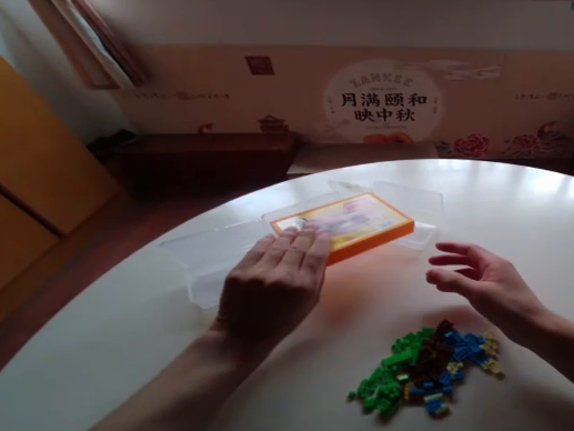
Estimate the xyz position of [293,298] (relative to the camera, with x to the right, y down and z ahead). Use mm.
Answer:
(7, 90, 318)

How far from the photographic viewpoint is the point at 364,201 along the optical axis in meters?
0.424

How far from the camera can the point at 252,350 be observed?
32.2 centimetres

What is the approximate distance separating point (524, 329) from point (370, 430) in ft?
0.510

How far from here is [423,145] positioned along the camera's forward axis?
1.844 metres

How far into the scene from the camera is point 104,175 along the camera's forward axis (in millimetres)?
1892

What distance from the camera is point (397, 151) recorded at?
1.889m

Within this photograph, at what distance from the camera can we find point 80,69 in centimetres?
177.7

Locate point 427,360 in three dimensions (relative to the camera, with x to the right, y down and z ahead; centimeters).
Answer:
(11.6, 17.2, 29.9)

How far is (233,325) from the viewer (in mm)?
328

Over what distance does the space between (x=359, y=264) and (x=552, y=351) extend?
0.244m

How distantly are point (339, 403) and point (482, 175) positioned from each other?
2233 millimetres

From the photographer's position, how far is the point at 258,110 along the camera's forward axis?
196.9cm

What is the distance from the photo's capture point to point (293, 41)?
1.629 metres

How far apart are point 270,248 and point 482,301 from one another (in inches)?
7.90

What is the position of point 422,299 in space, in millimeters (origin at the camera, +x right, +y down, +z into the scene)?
(139, 122, 369)
